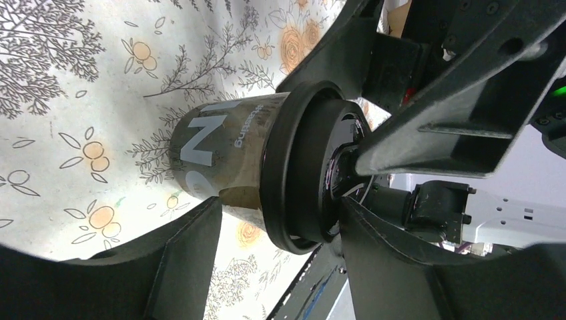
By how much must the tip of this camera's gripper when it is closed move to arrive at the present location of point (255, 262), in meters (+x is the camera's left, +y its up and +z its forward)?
(0.025, -0.076, 0.124)

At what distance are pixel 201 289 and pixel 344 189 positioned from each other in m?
0.08

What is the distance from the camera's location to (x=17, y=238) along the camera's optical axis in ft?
0.42

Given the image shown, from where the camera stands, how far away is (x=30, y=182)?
129mm

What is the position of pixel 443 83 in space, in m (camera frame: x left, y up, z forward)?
(-0.070, 0.035, 0.125)

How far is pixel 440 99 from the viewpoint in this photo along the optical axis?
4.87 inches

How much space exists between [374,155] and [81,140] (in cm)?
14.4

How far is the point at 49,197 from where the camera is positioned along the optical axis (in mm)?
135

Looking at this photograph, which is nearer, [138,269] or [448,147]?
[138,269]

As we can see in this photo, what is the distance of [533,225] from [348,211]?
359mm

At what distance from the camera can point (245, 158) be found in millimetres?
134

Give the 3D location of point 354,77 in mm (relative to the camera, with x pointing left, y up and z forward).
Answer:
(-52, 64, 213)

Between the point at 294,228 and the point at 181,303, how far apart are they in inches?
2.21

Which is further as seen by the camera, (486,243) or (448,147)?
(486,243)

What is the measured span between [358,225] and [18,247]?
0.494ft

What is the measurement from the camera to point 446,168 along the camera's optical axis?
5.70 inches

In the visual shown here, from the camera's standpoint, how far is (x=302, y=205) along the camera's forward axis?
0.400 feet

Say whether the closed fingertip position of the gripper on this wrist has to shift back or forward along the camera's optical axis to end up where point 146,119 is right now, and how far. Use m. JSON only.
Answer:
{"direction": "forward", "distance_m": 0.020}

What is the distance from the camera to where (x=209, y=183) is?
0.16 metres

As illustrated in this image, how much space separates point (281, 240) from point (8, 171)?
122 mm

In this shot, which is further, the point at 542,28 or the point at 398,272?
the point at 542,28

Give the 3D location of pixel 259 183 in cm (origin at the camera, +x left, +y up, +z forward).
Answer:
(1.1, -0.9, 12.6)

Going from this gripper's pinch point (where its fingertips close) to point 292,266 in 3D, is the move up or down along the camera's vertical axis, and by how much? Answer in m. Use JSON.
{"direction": "down", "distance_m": 0.100}

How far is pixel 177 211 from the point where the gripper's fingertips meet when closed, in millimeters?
85

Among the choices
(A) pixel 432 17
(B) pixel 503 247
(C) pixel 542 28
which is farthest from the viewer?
(B) pixel 503 247

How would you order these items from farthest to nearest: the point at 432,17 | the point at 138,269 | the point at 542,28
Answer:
the point at 432,17 → the point at 542,28 → the point at 138,269

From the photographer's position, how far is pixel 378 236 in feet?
0.30
